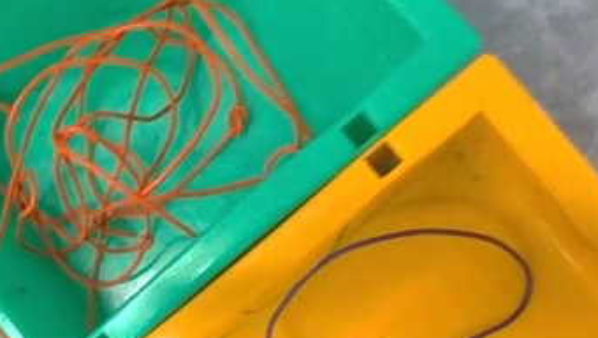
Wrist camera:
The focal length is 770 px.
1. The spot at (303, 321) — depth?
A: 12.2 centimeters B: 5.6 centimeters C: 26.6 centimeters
C
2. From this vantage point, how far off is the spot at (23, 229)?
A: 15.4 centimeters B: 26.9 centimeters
B
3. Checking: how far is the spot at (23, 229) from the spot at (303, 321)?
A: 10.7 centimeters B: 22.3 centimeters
A
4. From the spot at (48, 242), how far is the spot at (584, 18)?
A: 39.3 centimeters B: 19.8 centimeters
B
